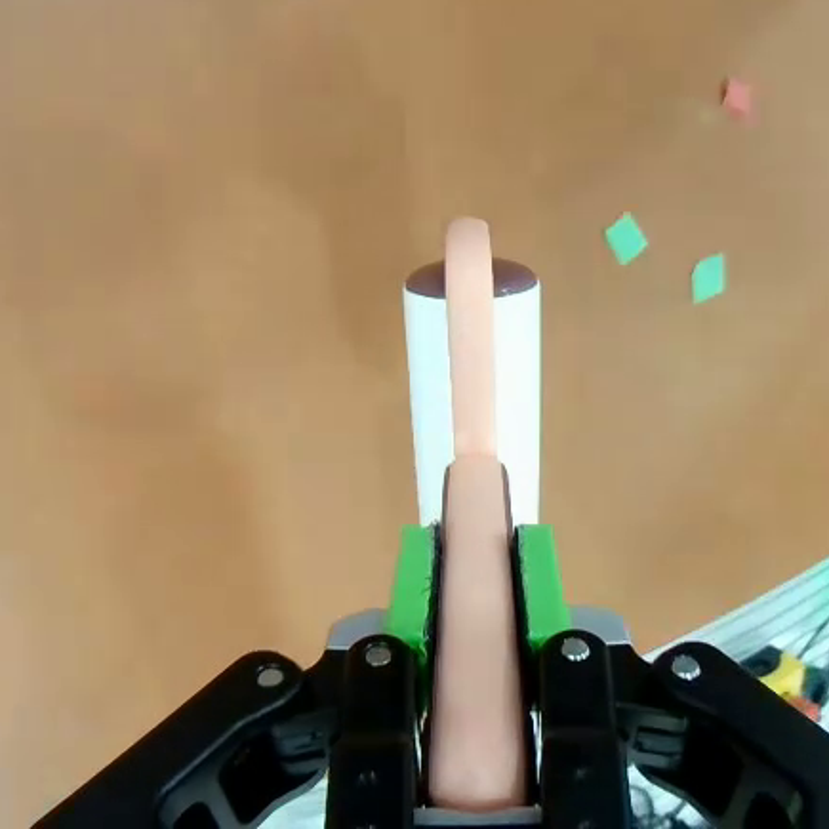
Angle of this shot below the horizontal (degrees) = 66
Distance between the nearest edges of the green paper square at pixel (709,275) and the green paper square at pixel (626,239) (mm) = 42
